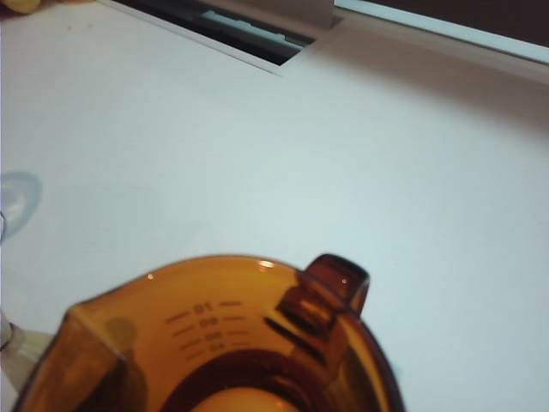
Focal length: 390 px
The depth at point 479,215 is eleven inches.
The 3D distance between point 395,51 and point 364,215 comes to nine inches.
Measured from the camera, the closer of point 395,51 and point 380,186 is point 380,186.
